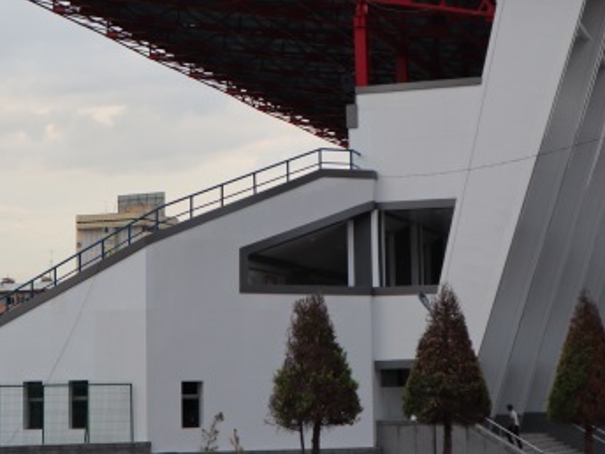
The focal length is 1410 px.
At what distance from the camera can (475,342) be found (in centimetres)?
3803

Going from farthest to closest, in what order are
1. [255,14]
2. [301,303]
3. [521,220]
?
[255,14], [521,220], [301,303]

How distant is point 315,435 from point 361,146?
1164 centimetres

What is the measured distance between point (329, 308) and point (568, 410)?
8.63 meters

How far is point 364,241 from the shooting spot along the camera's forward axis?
130 ft

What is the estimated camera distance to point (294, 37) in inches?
1995

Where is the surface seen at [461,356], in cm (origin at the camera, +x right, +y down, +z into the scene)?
(346, 281, 3100)

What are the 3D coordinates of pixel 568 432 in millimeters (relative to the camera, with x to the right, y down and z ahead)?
(8347, 6425, 44868)

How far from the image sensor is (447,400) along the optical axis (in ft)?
101

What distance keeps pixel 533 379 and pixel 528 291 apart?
18.2 ft

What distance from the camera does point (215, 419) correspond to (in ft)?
115

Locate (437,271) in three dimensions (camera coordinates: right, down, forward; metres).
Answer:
(4.49, 1.50, 47.59)

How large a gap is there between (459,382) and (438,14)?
1777 cm

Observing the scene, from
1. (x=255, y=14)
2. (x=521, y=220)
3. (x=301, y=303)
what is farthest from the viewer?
(x=255, y=14)

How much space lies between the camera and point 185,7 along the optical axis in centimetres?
4746

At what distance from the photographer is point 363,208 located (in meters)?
39.1

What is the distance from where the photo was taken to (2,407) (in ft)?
122

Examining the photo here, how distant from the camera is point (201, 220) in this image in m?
37.6

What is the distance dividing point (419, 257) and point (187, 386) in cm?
988

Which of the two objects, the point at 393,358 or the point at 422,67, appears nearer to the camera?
the point at 393,358

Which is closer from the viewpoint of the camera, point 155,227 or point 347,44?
point 155,227

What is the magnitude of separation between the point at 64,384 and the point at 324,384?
10.1 metres

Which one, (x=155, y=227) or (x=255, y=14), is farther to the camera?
(x=255, y=14)
